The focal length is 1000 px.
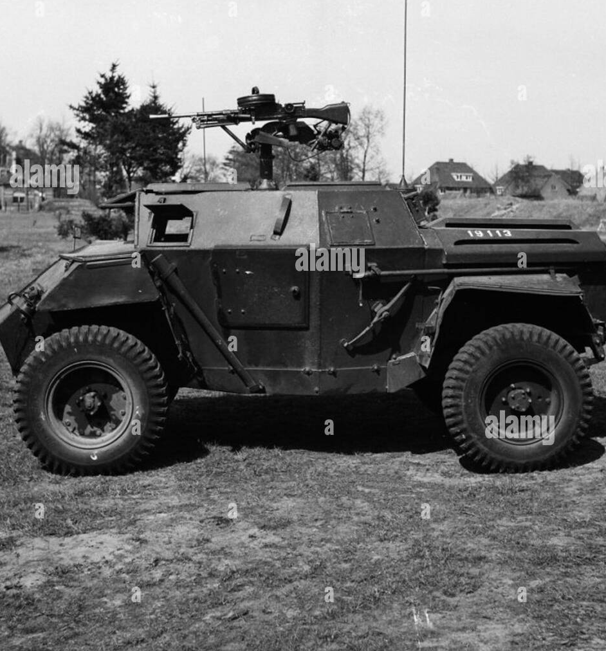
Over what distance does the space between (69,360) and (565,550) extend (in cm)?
356

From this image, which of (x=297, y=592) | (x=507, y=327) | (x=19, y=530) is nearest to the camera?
(x=297, y=592)

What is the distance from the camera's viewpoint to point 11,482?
6.89 meters

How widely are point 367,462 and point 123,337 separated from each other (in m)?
1.99

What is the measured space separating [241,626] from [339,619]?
17.8 inches

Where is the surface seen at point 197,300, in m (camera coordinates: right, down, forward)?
(-0.76, -0.18, 7.24)

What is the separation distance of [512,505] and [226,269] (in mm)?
2566

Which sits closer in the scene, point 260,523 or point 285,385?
point 260,523

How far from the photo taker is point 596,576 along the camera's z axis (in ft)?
16.8

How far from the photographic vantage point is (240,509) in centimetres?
631

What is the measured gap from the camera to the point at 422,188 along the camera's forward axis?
7.93m

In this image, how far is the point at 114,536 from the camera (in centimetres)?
588

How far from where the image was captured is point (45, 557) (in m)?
5.57

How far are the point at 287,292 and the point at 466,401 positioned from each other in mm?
1472

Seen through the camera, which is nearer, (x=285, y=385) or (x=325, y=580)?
(x=325, y=580)

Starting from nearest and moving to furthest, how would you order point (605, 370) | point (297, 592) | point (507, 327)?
1. point (297, 592)
2. point (507, 327)
3. point (605, 370)

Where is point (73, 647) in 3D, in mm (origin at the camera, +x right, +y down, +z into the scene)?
(-1002, 1403, 4439)

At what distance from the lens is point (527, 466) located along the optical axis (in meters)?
6.96

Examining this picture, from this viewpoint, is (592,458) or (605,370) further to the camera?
(605,370)

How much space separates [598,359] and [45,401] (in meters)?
4.01

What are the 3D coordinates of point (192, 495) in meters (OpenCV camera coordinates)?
(-0.73, 1.11, 6.62)

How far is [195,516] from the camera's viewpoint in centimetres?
620

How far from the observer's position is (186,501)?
21.3 ft
